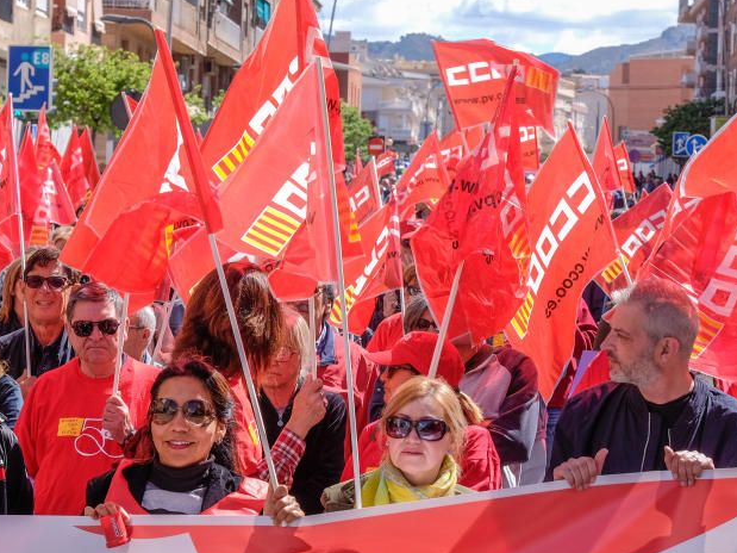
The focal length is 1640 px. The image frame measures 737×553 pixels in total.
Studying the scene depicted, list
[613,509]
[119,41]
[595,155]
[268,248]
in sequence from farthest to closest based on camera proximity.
[119,41] → [595,155] → [268,248] → [613,509]

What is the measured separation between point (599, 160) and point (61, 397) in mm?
9117

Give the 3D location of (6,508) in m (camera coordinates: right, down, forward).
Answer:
(-1.12, 0.72, 5.14)

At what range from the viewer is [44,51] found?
57.8ft

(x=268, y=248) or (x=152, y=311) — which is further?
(x=152, y=311)

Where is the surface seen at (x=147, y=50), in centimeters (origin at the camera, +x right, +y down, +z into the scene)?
(-691, -704, 5158)

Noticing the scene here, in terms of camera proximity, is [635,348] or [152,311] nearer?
[635,348]

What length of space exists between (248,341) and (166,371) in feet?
2.54

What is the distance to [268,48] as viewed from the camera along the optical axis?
674 cm

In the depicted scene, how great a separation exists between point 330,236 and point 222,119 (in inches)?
60.3

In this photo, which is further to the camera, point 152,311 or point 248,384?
point 152,311

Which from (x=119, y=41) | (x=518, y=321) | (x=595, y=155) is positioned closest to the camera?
(x=518, y=321)

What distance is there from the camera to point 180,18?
170 feet

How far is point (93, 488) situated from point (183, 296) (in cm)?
111

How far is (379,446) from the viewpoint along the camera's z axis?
5.70 metres

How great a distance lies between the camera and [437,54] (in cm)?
980

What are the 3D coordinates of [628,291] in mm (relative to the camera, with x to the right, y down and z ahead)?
(875, 50, 5520)

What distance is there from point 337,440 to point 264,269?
3.71 feet

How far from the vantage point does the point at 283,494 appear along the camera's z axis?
15.5ft

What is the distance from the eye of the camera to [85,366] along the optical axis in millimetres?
5996

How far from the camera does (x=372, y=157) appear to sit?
13.8 m

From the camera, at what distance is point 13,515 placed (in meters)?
4.93

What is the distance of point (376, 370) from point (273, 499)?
7.76ft
